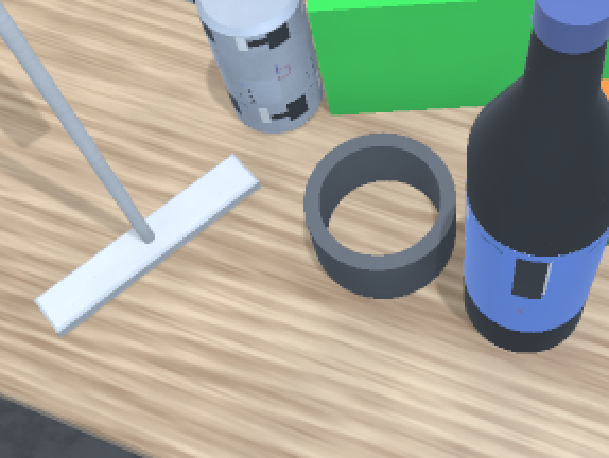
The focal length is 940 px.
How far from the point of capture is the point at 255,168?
659 mm

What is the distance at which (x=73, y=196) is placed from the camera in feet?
2.20

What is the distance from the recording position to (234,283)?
0.62 meters

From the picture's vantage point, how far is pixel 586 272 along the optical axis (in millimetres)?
479

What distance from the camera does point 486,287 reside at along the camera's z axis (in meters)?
0.51

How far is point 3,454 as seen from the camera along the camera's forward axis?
159.5 centimetres

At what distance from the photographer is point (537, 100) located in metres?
0.37

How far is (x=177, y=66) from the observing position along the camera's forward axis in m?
0.71
